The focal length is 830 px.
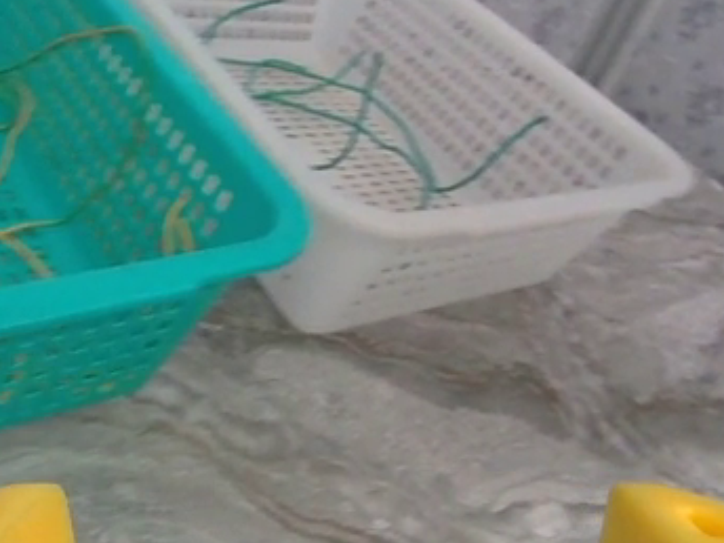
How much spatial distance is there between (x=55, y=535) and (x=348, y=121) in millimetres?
517

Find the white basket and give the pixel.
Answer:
[483,251]

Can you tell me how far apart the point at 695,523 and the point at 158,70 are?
315mm

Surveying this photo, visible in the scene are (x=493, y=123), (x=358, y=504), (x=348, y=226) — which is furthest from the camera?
(x=493, y=123)

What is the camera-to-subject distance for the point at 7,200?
1.308 ft

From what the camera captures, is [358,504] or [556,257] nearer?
[358,504]

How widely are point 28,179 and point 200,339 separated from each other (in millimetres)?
128

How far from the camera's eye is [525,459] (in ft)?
1.31

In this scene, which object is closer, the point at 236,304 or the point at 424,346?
the point at 236,304

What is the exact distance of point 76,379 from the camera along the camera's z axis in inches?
11.77

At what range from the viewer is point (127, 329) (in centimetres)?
28.6

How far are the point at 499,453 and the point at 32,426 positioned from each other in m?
0.21

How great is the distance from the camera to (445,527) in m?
0.35

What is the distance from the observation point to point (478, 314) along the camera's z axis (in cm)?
47.6

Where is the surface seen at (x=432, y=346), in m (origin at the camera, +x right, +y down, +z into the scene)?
(0.037, 0.039, 0.441)

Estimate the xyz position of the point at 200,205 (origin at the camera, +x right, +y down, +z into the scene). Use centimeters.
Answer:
(-6.6, -2.7, 33.3)

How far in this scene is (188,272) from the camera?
0.26 meters

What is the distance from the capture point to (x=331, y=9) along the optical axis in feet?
2.10
